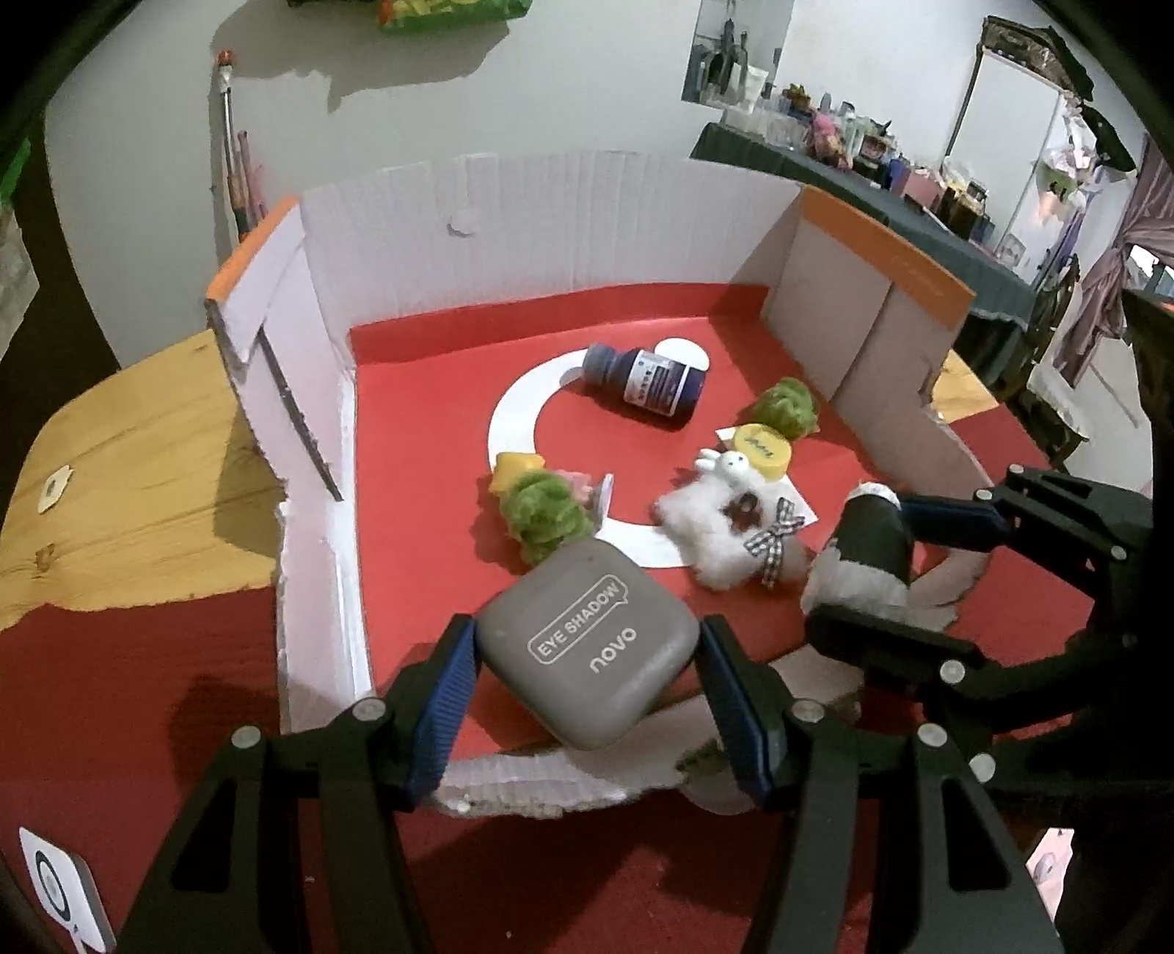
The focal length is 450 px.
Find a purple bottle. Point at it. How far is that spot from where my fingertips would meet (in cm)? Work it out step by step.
Where the fingertips would meet: at (588, 624), depth ≈ 13.1 cm
Purple bottle: at (654, 382), depth ≈ 19.9 cm
Forward = object depth - fingertip depth = 19.9 - 13.1 = 6.8 cm
Right of the fingertips ≈ 3.0 cm
Down from the fingertips ≈ -9.2 cm
Distance = √(forward² + right² + down²) = √(6.8² + 3.0² + (-9.2)²) = 11.8 cm
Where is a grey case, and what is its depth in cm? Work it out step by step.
Location: (585, 637)
Opposite edges: (521, 702), (650, 577)
Size in the image = √((650 - 521)² + (702 - 577)²) = 180 px
Physical size ≈ 4.5 cm
Distance = focal length · physical size / size in the image = 450 · 4.5 / 180 = 11.2 cm
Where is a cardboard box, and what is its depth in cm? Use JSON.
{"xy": [356, 293], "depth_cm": 18.0}
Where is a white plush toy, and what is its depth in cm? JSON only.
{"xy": [727, 555], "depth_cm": 16.0}
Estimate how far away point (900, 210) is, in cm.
66.9
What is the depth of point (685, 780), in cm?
9.4
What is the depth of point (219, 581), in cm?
14.8
